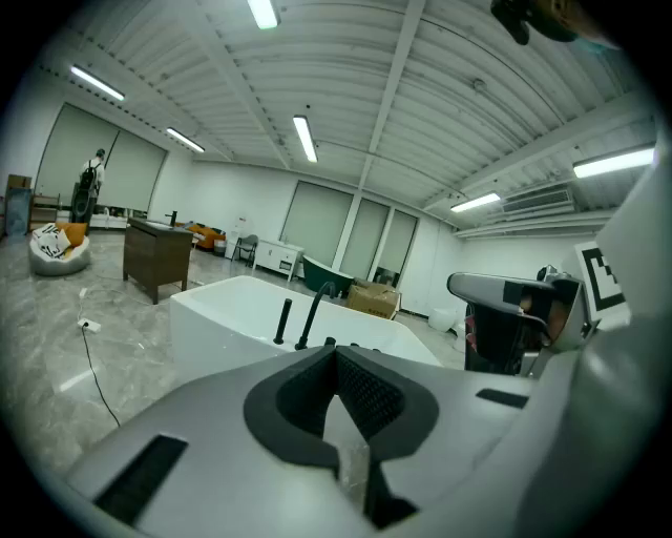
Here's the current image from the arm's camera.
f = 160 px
(1) Estimate the camera's range to the surface at [424, 298]. [metres]
Solution: Approximately 4.06 m
(2) I want the one farther from the camera, the surface at [392, 214] or the surface at [445, 348].
Solution: The surface at [392, 214]
(3) Depth to the surface at [351, 256], please. [metres]
Solution: Approximately 4.13 m
(4) What is the direct line distance between the surface at [424, 298] and the surface at [389, 272]? [metres]
Solution: Approximately 1.29 m
(5) Has the surface at [389, 272] got more than 2.2 m of space between it and the camera?
Solution: Yes
(6) the depth at the surface at [449, 332]? [metres]
Solution: Approximately 3.25 m
